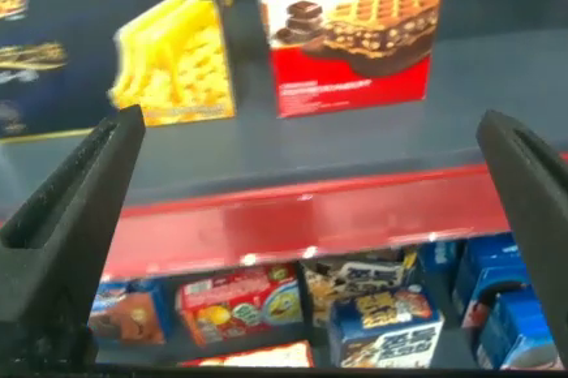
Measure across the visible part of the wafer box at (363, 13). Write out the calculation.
Physical size ≈ 10.2 cm
Edges: (262, 13), (439, 13)
Size in pixels = 439 - 262 = 177 px
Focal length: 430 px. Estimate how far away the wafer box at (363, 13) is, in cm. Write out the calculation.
Depth = focal length × physical size / size in pixels = 430 × 10.2 / 177 = 24.8 cm
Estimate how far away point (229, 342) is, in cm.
59.3
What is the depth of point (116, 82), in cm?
26.0
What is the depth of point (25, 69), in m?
0.251
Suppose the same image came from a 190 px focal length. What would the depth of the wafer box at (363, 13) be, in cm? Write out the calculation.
Depth = focal length × physical size / size in pixels = 190 × 10.2 / 177 = 10.9 cm
